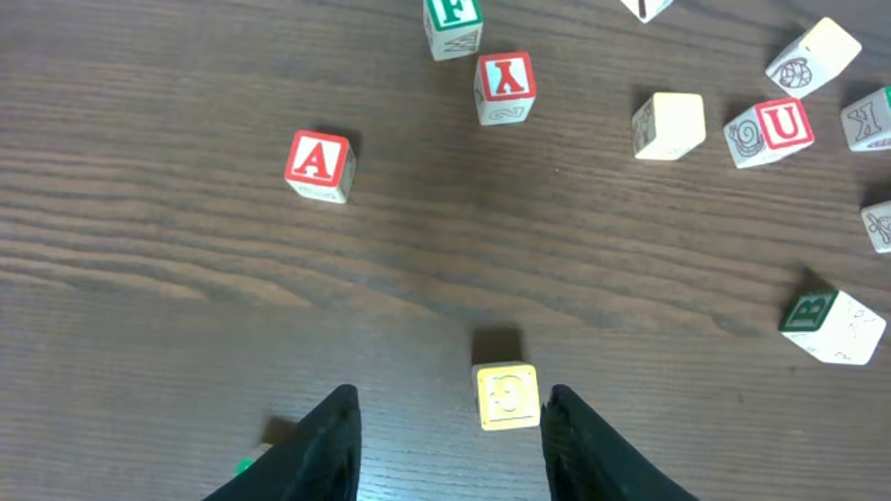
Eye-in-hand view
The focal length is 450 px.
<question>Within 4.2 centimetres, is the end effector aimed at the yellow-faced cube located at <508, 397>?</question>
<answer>No.</answer>
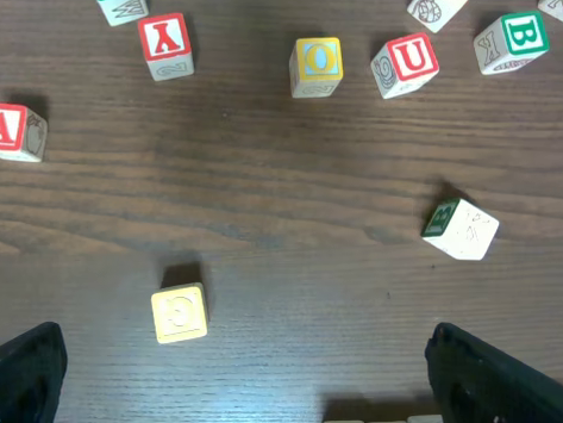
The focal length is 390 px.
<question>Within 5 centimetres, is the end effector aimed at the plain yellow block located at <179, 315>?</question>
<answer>No.</answer>
